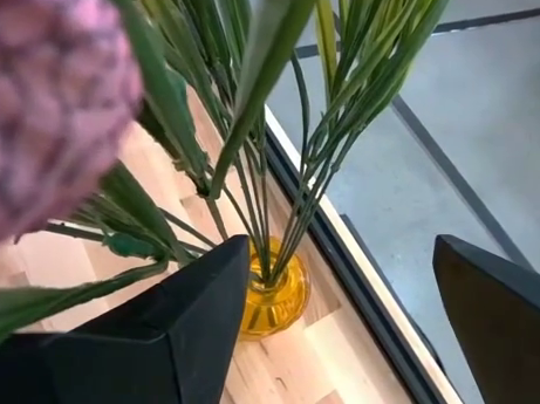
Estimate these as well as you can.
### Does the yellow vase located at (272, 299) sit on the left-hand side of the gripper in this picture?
Yes.

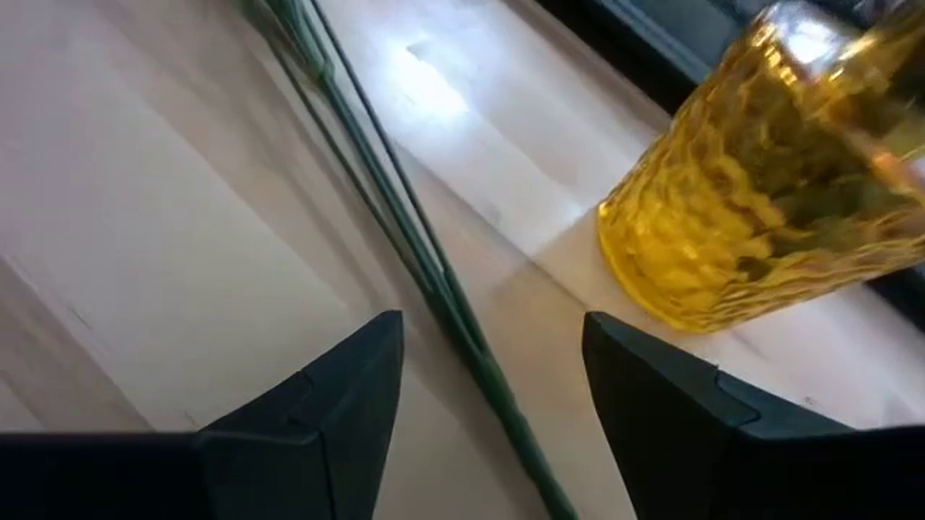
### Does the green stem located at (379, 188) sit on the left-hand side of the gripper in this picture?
Yes.

